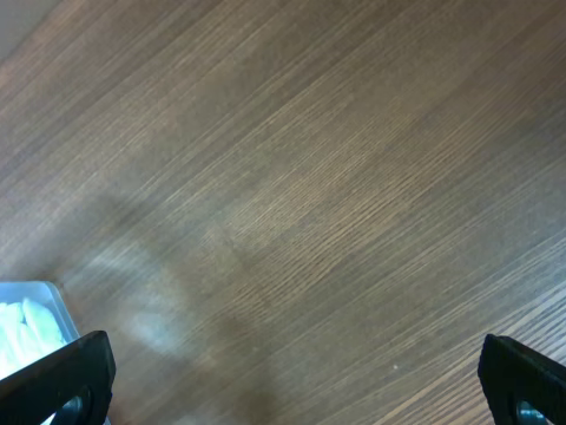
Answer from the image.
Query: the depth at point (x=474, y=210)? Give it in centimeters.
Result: 30.0
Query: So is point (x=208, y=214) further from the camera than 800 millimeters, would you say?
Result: nope
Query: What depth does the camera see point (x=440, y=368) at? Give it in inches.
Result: 11.8
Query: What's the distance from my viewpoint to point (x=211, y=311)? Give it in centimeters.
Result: 35.2
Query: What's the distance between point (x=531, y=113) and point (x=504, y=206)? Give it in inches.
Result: 3.0
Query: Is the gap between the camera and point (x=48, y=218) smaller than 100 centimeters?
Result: yep
